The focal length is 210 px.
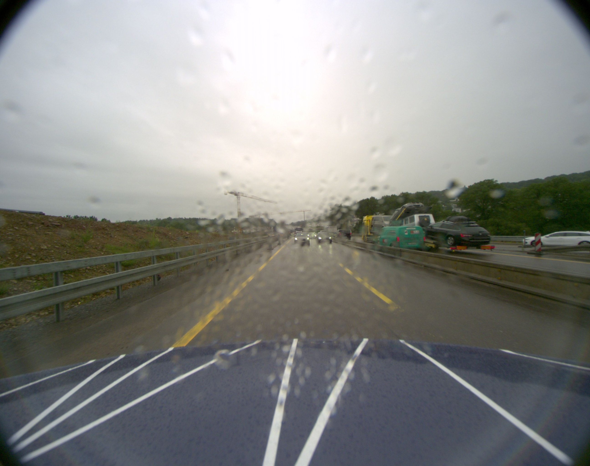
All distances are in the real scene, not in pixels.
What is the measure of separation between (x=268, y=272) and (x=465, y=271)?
6.97 meters

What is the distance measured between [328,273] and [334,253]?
7020 millimetres

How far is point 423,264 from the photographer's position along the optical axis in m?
8.74

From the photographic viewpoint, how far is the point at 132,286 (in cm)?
526

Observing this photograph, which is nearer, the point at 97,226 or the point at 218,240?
the point at 97,226

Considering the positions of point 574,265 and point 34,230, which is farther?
point 34,230

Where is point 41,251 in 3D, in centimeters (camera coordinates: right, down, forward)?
(-1106, 71, 899)

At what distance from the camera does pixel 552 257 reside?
11.0 meters

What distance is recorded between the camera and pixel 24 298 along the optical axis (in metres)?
6.86

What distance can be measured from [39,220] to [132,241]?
4.37 meters

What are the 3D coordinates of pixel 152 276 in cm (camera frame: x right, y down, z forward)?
(-422, 120, 611)

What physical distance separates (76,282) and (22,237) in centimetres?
361

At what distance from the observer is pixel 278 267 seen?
393 inches

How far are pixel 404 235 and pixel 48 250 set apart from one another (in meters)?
17.9

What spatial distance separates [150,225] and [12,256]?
10.9 meters

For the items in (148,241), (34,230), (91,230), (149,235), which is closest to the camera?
(34,230)

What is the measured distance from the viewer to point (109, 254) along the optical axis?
1176 centimetres

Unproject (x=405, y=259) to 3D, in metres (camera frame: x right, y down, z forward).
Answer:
(5.43, 1.17, 10.25)

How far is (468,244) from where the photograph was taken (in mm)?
11778

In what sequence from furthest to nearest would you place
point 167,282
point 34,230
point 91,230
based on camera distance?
point 91,230
point 34,230
point 167,282

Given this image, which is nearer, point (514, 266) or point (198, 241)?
point (514, 266)

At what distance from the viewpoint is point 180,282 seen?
7.64 meters

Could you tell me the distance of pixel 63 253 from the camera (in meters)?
9.71
